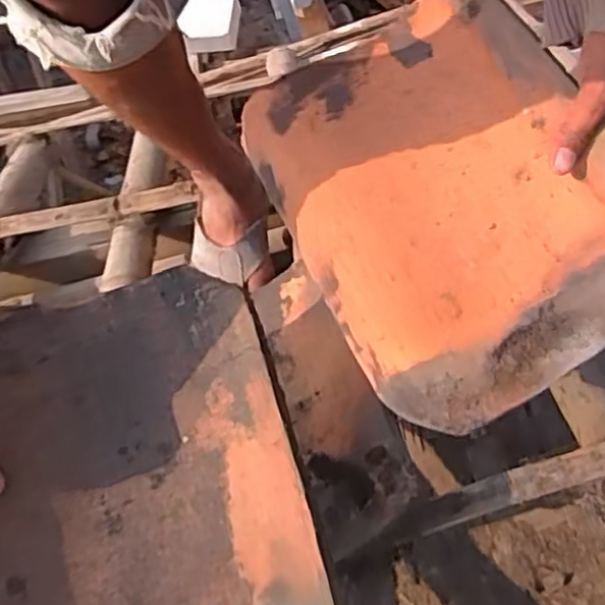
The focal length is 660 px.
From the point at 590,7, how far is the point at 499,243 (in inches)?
6.71

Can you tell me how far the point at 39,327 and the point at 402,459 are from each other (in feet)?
0.920

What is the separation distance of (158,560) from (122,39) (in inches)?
14.20

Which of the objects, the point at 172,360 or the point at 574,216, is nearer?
the point at 574,216

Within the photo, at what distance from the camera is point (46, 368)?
0.544 meters

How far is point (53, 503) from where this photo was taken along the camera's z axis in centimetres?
49.6

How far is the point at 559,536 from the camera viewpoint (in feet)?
2.467

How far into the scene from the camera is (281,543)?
458 millimetres

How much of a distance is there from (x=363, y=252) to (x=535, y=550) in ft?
1.587

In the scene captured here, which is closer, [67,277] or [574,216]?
[574,216]

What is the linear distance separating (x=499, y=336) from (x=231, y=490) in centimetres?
20.2

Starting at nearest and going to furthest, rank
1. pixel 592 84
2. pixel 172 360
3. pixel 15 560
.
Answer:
pixel 592 84 < pixel 15 560 < pixel 172 360

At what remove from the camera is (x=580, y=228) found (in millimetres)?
409

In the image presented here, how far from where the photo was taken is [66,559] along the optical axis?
0.481 meters

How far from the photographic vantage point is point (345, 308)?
0.470 meters

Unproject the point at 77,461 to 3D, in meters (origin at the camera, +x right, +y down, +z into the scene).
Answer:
(-0.134, 0.097, 0.514)

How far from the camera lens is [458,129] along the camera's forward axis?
47.3 cm

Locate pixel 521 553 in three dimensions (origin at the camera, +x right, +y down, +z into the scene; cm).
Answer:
(25.4, 27.8, 75.6)

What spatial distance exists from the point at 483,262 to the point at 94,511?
29.4 centimetres

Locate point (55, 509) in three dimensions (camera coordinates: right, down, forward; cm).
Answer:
(-14.0, 12.1, 49.4)

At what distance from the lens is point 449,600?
2.504ft

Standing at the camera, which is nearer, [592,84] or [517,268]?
[592,84]

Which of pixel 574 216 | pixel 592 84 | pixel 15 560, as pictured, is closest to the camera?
pixel 592 84
